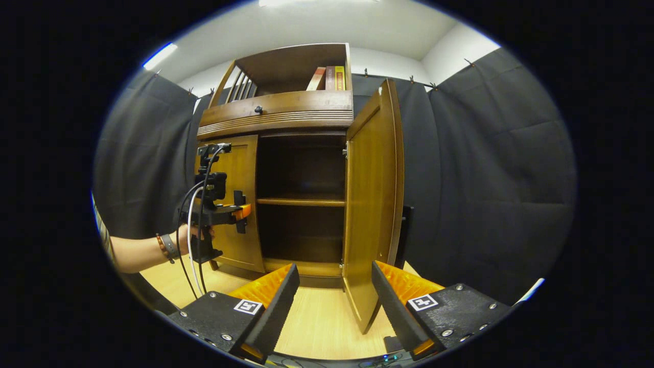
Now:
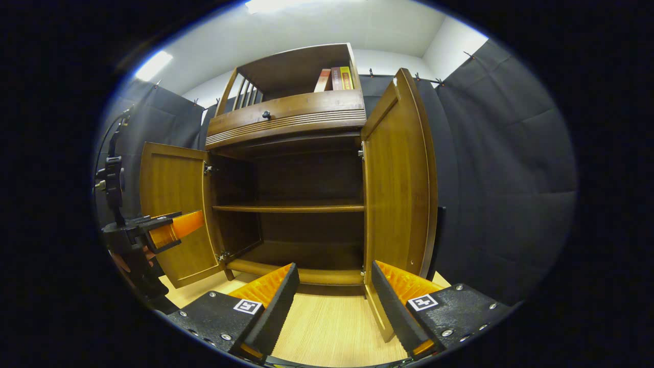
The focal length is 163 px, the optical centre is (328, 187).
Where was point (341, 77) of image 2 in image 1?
[334, 76]
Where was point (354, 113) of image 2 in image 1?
[342, 113]
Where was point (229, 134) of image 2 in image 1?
[221, 125]
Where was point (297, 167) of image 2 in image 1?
[283, 161]
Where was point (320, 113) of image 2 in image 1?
[309, 111]
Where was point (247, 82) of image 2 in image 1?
[243, 74]
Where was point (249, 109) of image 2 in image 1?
[242, 103]
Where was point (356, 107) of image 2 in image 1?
[345, 108]
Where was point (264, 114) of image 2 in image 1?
[257, 109]
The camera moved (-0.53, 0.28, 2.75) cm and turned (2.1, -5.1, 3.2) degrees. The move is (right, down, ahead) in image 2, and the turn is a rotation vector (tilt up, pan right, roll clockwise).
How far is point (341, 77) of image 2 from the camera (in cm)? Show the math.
In image 1: (334, 76)
Lens distortion: too large to triangulate
Depth by eye ~ 57.4 cm
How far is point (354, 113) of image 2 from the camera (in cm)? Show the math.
In image 1: (342, 113)
Lens distortion: too large to triangulate
Depth by eye ~ 41.9 cm
